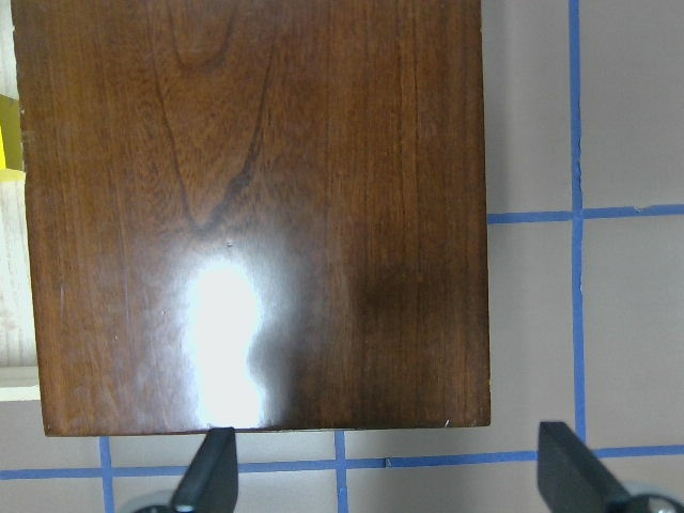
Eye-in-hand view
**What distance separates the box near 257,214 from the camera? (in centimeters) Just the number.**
28.1

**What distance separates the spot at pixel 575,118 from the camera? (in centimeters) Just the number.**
48.2

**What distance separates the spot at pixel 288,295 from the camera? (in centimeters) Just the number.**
28.3

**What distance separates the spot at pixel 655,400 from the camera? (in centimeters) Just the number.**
49.8

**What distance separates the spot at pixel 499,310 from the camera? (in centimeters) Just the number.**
49.5

